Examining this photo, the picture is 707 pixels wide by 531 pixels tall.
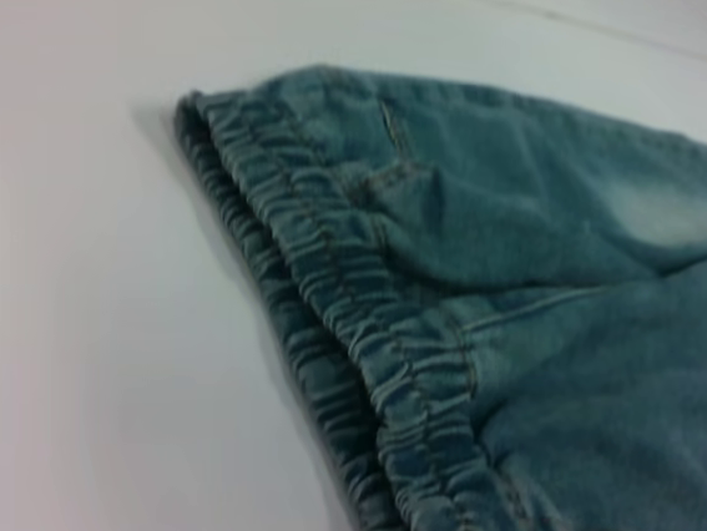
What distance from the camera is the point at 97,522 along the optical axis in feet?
0.636

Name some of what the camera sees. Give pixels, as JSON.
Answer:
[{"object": "gathered elastic band", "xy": [357, 340]}]

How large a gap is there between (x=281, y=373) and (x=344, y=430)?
0.093 feet

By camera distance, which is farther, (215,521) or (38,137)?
(38,137)

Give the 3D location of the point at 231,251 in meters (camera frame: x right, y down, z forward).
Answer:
(-0.045, -0.005, 0.277)

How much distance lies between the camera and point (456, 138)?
0.400 m

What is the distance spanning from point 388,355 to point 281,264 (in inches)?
2.04

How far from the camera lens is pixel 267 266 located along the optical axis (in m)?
0.276

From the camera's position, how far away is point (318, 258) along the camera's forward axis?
0.280 m

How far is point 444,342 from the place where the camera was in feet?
0.932

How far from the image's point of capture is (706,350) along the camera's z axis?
0.360 metres

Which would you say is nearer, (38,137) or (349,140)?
(38,137)

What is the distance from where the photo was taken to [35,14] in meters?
0.306

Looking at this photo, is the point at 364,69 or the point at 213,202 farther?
the point at 364,69

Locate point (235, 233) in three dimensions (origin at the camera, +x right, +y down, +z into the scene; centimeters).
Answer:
(-4.4, -1.2, 28.1)

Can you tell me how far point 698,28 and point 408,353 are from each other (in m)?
0.714

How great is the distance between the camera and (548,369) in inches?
12.05

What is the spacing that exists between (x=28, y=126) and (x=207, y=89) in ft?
0.279
